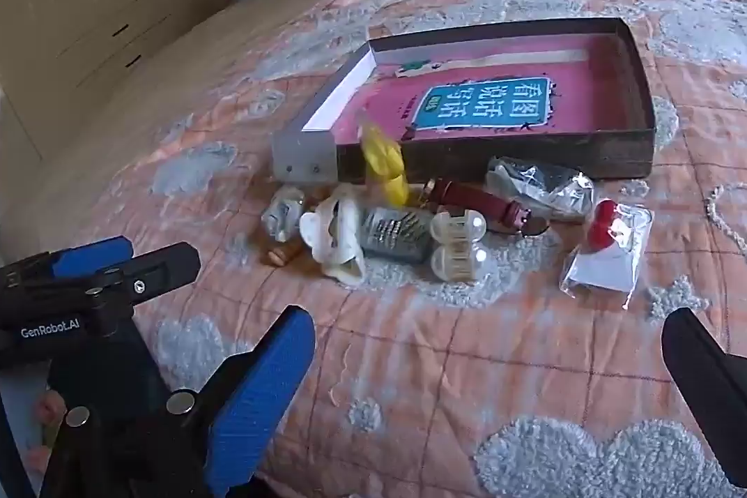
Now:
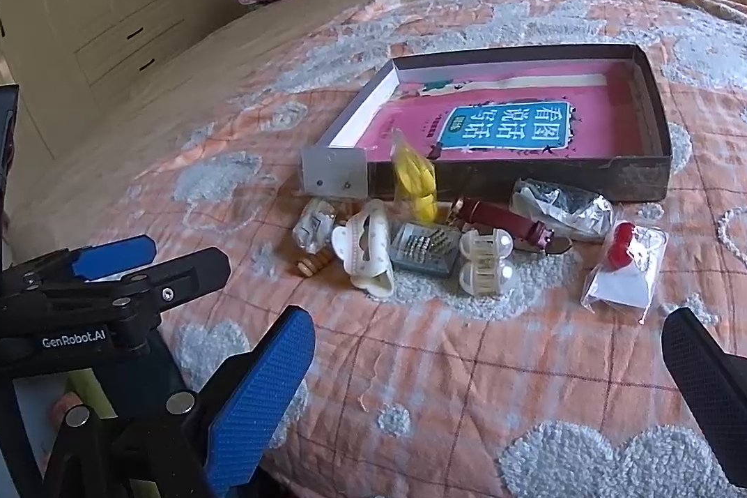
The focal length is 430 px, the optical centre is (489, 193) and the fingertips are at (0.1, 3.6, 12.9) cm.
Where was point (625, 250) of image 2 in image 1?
[606, 229]
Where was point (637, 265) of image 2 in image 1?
[620, 245]
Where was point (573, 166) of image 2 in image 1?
[550, 142]
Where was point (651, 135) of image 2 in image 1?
[635, 109]
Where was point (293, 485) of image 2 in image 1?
[272, 482]
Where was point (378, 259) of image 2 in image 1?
[347, 245]
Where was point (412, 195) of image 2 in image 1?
[381, 177]
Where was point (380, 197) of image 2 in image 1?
[351, 181]
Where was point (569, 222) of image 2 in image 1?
[547, 201]
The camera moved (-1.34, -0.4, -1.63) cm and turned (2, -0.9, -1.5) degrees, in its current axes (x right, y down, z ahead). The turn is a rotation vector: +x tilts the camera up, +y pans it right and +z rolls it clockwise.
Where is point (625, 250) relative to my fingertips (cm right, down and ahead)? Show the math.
Match in image 1: (606, 229)
Lens distortion: too large to triangulate
Depth by eye ≈ 26.2 cm
Right of the camera ≈ 8.6 cm
Down from the camera ≈ 3.6 cm
Offset = (right, down, depth) - fingertips = (8.6, 3.6, 26.2) - (0.1, 3.6, 12.9) = (8.5, 0.0, 13.3) cm
Between the fingers? no
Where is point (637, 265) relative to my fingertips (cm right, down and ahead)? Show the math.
Match in image 1: (620, 245)
Lens distortion: too large to triangulate
Depth by eye ≈ 25.9 cm
Right of the camera ≈ 9.4 cm
Down from the camera ≈ 4.6 cm
Offset = (right, down, depth) - fingertips = (9.4, 4.6, 25.9) - (0.1, 3.6, 12.9) = (9.3, 1.0, 13.0) cm
Between the fingers? no
